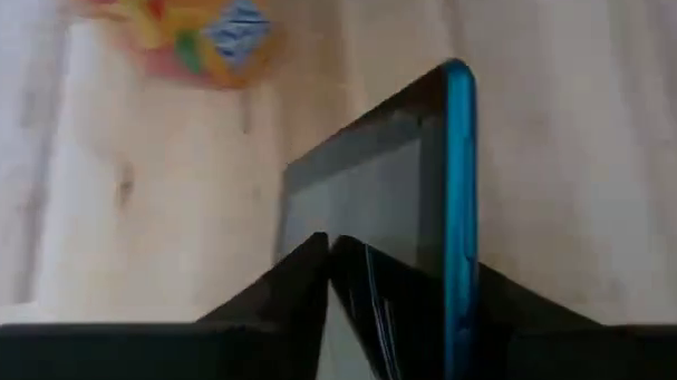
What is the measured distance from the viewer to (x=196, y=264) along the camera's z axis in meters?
0.171

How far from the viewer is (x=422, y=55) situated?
0.173 metres

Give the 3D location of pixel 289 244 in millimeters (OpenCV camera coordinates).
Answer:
(-21, 23, 155)

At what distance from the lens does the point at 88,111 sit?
0.209m

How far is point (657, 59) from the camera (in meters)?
0.149

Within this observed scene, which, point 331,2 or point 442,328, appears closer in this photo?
point 442,328

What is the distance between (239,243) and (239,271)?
1.3 cm

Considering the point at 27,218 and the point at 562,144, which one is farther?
the point at 27,218

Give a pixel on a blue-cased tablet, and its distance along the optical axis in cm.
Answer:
[425, 197], 6.8 cm

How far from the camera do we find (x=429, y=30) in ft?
0.576

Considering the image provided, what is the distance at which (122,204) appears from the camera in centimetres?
18.8

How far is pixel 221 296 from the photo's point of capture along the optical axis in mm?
164

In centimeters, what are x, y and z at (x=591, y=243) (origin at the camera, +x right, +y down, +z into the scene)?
(9.8, 2.1, 13.7)

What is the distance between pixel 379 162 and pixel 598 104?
122 millimetres

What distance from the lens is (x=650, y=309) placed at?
128 mm

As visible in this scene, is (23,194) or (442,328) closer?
(442,328)

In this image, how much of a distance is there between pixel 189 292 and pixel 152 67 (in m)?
0.130

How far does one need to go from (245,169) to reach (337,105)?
0.055m
